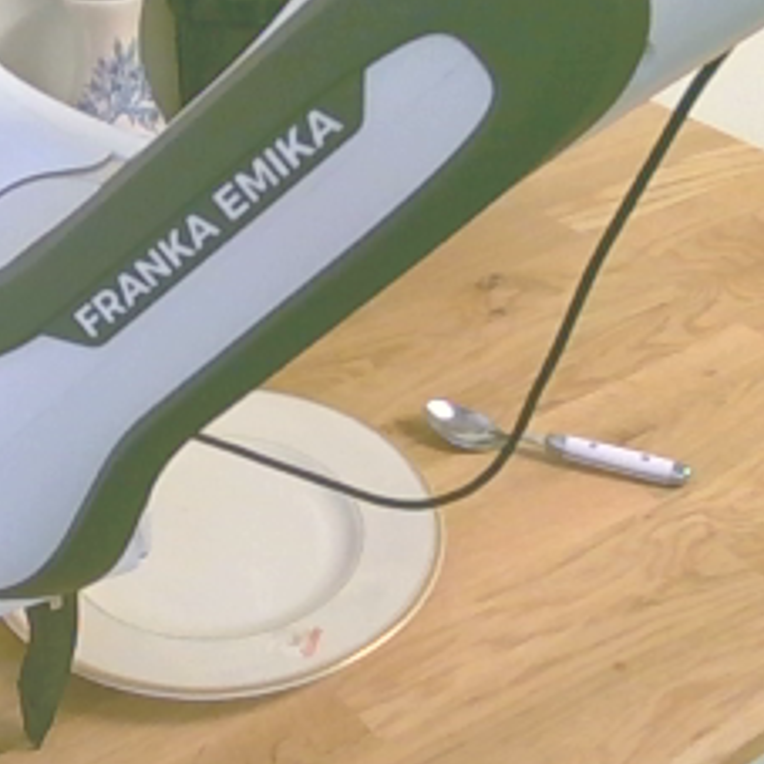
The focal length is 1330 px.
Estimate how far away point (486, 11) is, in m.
0.275
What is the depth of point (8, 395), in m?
0.334
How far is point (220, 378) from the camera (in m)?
0.323
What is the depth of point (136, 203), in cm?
30.9
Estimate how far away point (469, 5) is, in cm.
27.5
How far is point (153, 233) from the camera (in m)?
0.309
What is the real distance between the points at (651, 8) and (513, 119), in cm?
3.7
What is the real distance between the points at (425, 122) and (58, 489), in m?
0.132
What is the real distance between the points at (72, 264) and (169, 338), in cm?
2.9
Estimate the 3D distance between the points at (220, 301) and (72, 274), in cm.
3.6
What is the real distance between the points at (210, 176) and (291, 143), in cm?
2.0
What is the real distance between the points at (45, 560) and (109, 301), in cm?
7.9
